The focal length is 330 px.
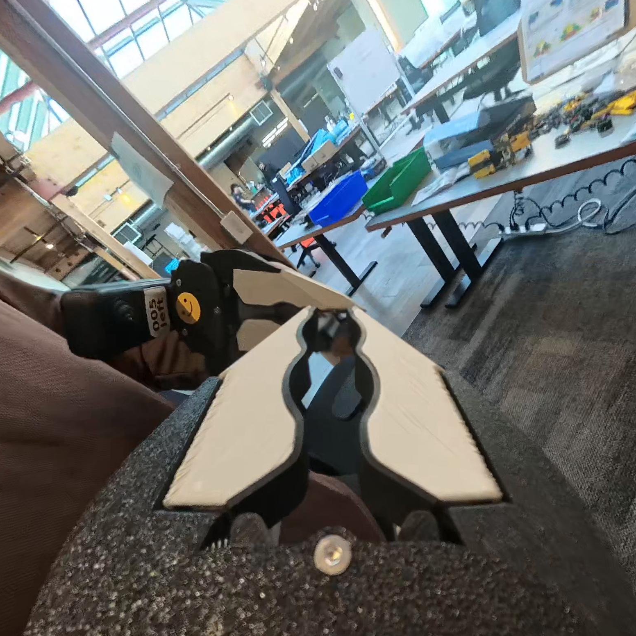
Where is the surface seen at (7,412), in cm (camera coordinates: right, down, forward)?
(-20.5, 6.4, 22.7)

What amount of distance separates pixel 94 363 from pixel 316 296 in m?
0.23

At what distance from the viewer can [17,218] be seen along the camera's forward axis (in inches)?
193.23

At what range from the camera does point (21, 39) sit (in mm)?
1120

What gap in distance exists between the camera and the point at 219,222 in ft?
4.52

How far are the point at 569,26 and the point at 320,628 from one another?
1678mm

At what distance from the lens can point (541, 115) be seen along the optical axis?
1129 millimetres

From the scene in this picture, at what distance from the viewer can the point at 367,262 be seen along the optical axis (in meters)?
3.18

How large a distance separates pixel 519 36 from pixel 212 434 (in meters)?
1.74

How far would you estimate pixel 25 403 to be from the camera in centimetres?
23.9

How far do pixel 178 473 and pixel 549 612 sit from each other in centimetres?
6.7

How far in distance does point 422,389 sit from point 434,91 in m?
3.38

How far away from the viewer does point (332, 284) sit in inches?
135.83

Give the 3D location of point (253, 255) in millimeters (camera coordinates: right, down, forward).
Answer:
(-45, -44, 244)

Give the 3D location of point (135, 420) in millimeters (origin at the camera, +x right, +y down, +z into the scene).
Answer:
(-156, 90, 288)

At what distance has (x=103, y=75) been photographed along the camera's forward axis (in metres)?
1.21

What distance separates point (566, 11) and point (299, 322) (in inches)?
63.99

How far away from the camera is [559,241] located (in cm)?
163.2
